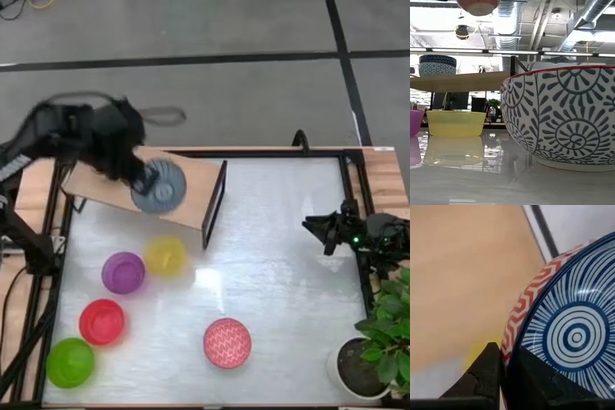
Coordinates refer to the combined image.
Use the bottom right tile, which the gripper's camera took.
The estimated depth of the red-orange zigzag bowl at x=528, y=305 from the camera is 0.092m.
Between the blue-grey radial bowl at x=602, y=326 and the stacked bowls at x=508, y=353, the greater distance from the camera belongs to the blue-grey radial bowl.
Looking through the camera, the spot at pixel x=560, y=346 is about 0.139m away.
